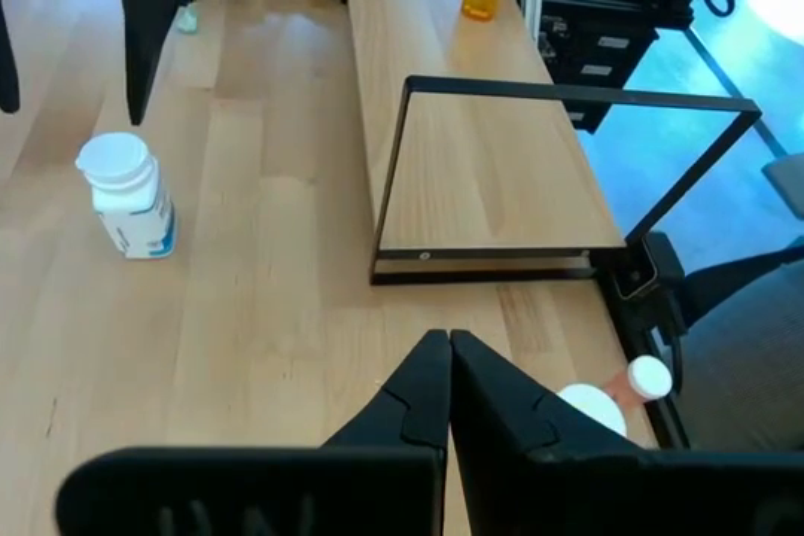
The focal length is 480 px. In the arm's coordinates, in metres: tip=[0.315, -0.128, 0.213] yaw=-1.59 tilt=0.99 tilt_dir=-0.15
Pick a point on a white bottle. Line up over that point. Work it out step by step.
White bottle: at (116, 163)
Spot straight below the gripper: (352, 522)
Error right in the picture ≈ -0.167 m
Error up in the picture ≈ 0.181 m
Picture right, in the arm's axes = (cos(yaw), sin(yaw)) = (cos(-1.59), sin(-1.59)) = (-0.019, -1.000)
Picture up, in the arm's axes = (-sin(yaw), cos(yaw)) = (1.000, -0.019)
Move = error right × picture right + error up × picture up = -0.167 × (-0.019, -1.000) + 0.181 × (1.000, -0.019) = (0.184, 0.164) m
New position = tip + move = (0.315, -0.128) + (0.184, 0.164) = (0.499, 0.036) m
Length of the move = √(0.184² + 0.164²) = 0.246 m
Lined up to begin with (within 0.02 m)? 0.246 ≥ 0.02, so no
